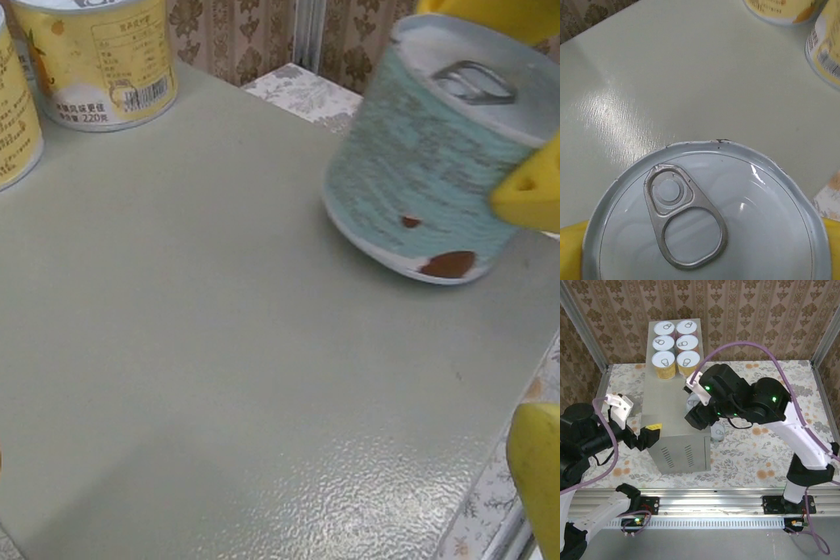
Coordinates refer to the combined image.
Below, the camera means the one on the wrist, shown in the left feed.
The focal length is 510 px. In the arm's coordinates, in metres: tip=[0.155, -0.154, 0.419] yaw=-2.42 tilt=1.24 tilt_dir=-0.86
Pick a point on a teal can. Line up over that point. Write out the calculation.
Teal can: pixel (417, 180)
Going straight down, the gripper lands at: (249, 530)
Gap right in the picture ≈ 0.052 m
Gap up in the picture ≈ 0.082 m
Picture right, in the arm's axes = (cos(yaw), sin(yaw)) = (cos(-2.42), sin(-2.42)) = (-0.751, -0.661)
Picture up, in the arm's axes = (-sin(yaw), cos(yaw)) = (0.661, -0.751)
Move = gap right * picture right + gap up * picture up = 0.052 * (-0.751, -0.661) + 0.082 * (0.661, -0.751) = (0.015, -0.096) m
Target = tip + move = (0.155, -0.154) + (0.015, -0.096) = (0.170, -0.250) m
Length of the move = sqrt(0.015^2 + (-0.096)^2) = 0.097 m
Lined up already (within 0.02 m)? 0.097 >= 0.02, so no
